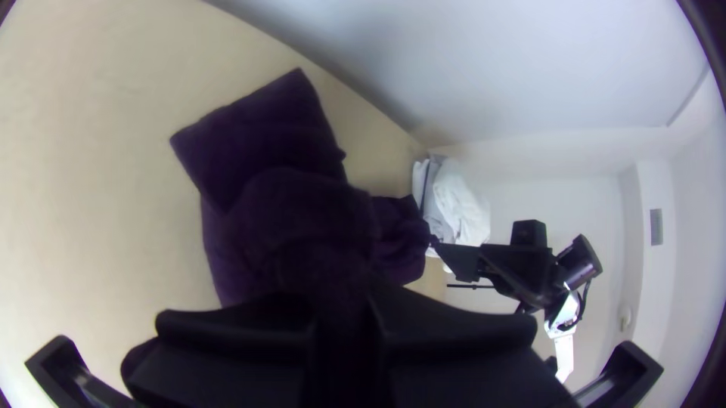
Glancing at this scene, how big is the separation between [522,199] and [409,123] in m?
0.916

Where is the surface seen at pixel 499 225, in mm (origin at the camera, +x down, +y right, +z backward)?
(95, 894, -1318)

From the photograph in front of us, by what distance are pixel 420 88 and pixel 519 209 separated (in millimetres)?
1076

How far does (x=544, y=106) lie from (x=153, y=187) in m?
1.027

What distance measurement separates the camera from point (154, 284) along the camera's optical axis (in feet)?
0.567

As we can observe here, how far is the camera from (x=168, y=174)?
19.2cm

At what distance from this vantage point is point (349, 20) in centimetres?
43.3

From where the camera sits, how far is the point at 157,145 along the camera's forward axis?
0.183m

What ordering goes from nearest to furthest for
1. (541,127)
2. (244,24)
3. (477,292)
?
1. (244,24)
2. (541,127)
3. (477,292)

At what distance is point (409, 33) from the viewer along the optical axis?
46.2 centimetres

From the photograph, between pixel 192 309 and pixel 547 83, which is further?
pixel 547 83

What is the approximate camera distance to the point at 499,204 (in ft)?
4.204

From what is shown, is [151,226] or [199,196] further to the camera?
[199,196]

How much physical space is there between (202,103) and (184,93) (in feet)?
0.075

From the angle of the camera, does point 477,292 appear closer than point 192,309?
No

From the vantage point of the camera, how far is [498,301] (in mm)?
1175

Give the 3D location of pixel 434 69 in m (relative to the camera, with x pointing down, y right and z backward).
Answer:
(-0.366, 0.235, -0.584)

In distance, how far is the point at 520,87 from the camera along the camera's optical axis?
1.912 feet

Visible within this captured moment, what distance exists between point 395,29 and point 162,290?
0.597m

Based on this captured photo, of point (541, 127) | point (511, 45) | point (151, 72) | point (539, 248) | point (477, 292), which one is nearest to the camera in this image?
point (151, 72)

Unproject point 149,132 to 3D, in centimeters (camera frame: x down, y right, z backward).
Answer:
(-6.7, -17.2, -17.5)

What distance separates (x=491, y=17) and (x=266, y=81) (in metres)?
0.470

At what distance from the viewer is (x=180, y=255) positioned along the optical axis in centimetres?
19.7
